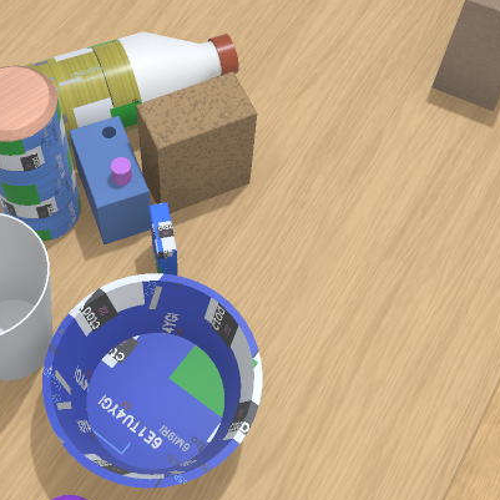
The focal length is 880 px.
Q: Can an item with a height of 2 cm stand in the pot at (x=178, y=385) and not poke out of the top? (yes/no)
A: Yes
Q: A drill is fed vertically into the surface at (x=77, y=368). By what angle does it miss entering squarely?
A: About 72 deg
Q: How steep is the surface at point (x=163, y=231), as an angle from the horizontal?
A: About 0 deg
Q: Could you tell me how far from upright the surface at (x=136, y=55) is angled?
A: About 86 deg
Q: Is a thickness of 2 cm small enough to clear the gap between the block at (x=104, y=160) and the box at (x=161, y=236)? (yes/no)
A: No
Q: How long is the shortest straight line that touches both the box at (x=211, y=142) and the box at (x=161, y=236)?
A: About 2 cm
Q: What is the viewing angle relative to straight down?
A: About 26 deg
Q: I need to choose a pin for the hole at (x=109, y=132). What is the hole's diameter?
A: About 1 cm
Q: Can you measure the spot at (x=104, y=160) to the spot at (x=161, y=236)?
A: About 7 cm
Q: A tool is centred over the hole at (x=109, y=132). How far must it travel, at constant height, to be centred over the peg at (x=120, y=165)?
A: About 4 cm
